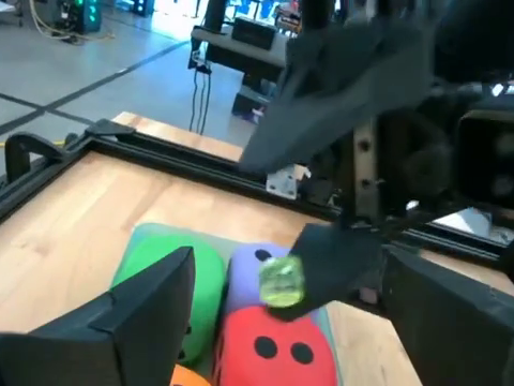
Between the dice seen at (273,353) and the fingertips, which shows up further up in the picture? The fingertips.
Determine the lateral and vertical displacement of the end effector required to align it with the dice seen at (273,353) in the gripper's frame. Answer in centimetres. Right: 0.3 centimetres, down: 12.8 centimetres.
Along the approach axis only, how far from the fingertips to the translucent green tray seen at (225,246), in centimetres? 20.6 centimetres.
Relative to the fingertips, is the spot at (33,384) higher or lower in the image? Lower.
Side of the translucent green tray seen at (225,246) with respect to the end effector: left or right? Left.
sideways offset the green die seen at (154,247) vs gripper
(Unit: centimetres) Left: 9.4 centimetres.
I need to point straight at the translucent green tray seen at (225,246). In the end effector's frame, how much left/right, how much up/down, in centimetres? Left: 3.8 centimetres, down: 10.6 centimetres.
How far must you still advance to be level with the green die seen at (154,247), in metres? 0.165 metres.
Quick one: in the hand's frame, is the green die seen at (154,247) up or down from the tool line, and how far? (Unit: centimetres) Down: 8.5 centimetres.
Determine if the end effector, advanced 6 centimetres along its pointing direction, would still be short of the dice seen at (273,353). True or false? True.
